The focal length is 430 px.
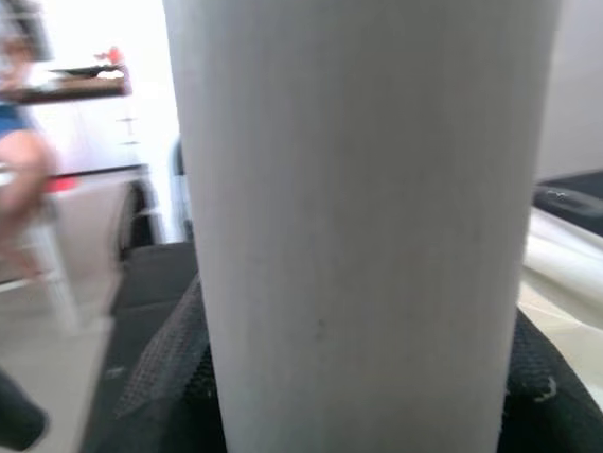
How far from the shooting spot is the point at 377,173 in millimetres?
44

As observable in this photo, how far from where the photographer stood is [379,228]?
1.83 inches

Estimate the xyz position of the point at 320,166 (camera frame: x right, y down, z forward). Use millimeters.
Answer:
(2, -6, 44)

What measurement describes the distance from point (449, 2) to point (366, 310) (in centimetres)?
3.3

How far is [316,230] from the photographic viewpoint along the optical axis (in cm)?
4.7

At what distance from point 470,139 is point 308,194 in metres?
0.018

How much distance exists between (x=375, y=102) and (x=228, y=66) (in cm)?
1.5

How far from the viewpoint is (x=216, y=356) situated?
0.185ft

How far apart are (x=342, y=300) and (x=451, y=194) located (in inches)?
0.67

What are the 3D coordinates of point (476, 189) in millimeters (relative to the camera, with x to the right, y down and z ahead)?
(19, -4, 47)

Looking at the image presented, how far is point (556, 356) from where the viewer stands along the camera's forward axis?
67 millimetres

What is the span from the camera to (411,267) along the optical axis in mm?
49

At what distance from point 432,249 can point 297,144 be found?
1.9 cm

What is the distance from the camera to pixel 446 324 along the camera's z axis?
5.2cm

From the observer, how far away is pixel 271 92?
4.2 cm

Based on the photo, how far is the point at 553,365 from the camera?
0.212ft

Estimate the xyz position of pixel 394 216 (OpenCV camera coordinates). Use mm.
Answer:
(10, -1, 46)

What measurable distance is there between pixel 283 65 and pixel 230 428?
4.6 centimetres
